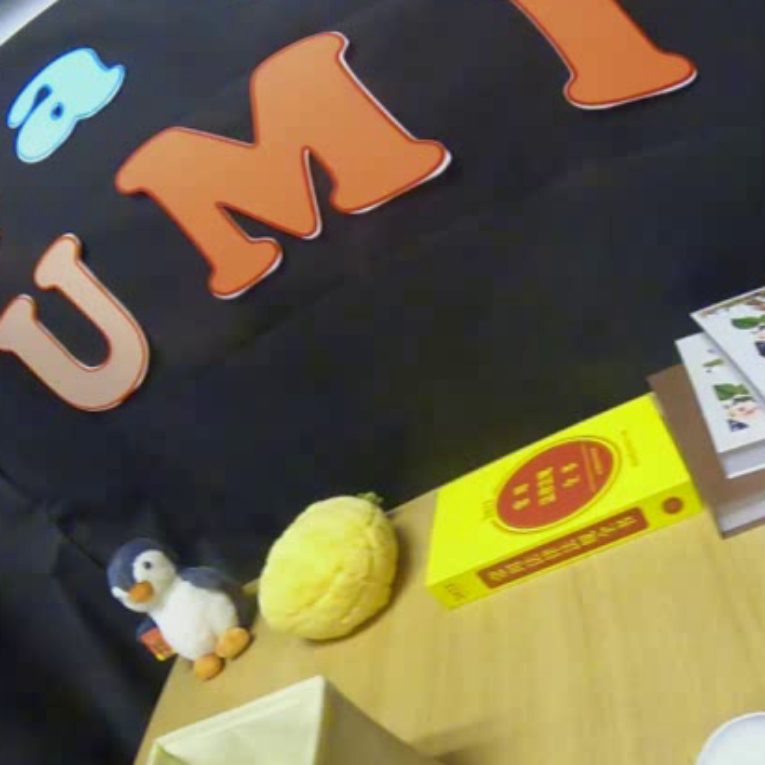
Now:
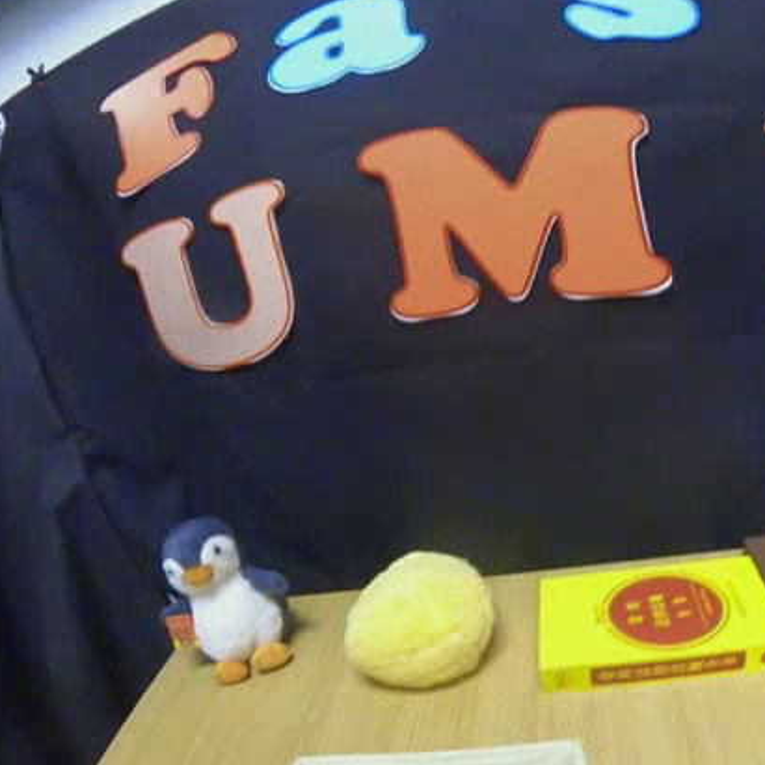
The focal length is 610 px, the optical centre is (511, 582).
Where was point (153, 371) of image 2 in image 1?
[77, 426]
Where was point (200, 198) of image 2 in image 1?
[22, 273]
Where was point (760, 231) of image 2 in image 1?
[516, 78]
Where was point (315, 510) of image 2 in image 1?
[258, 492]
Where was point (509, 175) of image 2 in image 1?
[246, 137]
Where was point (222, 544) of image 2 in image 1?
[151, 558]
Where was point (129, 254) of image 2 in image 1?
[0, 341]
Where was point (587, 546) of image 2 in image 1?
[508, 442]
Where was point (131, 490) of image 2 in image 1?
[111, 531]
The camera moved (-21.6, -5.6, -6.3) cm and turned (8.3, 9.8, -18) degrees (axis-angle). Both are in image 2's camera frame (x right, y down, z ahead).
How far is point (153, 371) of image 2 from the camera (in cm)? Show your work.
Same point in image 1: (77, 426)
Lens distortion: too large to triangulate
Estimated depth ~ 85.2 cm
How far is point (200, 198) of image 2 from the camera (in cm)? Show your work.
Same point in image 1: (22, 273)
Lens distortion: too large to triangulate
Estimated depth ~ 65.0 cm
